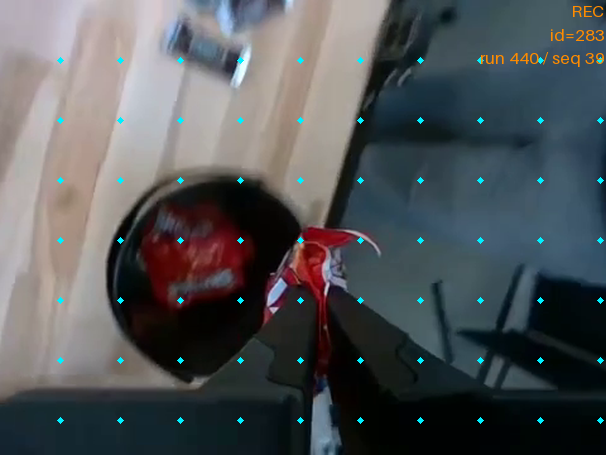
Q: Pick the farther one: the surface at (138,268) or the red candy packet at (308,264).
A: The surface at (138,268)
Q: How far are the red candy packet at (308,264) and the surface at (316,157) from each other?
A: 0.336 meters
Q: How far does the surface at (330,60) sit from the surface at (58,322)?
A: 0.358 meters
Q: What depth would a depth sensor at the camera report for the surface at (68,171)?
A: 0.325 meters
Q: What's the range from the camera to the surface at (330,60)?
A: 0.421 meters
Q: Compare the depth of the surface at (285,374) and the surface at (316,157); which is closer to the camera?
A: The surface at (285,374)
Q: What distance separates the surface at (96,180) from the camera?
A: 0.336 meters
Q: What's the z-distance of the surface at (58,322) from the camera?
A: 0.341 meters
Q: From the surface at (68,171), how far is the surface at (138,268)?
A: 0.098 meters
